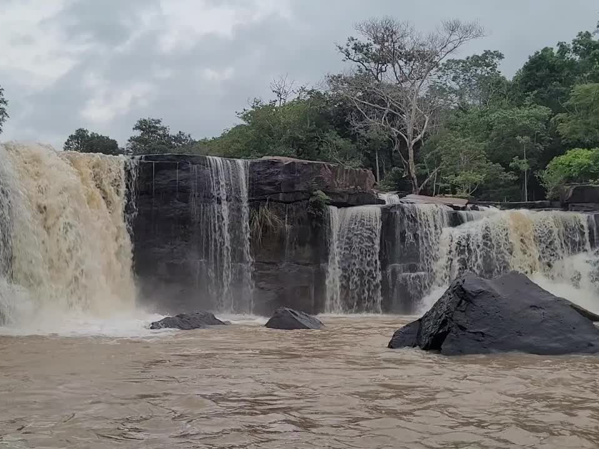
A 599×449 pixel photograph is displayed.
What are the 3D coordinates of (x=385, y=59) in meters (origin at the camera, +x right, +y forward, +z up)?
(4.36, 32.40, 8.40)

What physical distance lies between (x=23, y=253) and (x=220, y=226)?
5.66 meters

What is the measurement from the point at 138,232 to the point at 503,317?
1154cm

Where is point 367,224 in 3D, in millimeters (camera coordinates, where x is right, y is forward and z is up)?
(1952, 18365, -8)

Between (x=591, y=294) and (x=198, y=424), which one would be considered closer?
(x=198, y=424)

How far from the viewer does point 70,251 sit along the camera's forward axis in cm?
1455

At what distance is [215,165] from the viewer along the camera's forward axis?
17.6 metres

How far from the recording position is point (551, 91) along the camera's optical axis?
3823 cm

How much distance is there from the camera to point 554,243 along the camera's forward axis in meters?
18.5

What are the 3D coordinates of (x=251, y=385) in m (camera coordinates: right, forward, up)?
(-0.39, 5.18, -1.32)

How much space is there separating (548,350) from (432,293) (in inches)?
420

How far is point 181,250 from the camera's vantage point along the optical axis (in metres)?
17.0

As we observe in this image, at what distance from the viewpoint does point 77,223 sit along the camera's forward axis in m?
15.0

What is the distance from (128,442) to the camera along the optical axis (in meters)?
3.42

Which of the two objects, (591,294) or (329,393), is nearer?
(329,393)

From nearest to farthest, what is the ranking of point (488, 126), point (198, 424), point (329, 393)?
point (198, 424) → point (329, 393) → point (488, 126)

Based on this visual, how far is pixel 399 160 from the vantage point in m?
36.7

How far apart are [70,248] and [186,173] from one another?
396 centimetres

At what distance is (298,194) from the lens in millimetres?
18023

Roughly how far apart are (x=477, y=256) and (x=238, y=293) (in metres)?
6.77

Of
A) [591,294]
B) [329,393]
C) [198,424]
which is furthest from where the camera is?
[591,294]

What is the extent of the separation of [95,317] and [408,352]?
8726mm

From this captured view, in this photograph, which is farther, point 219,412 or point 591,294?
point 591,294
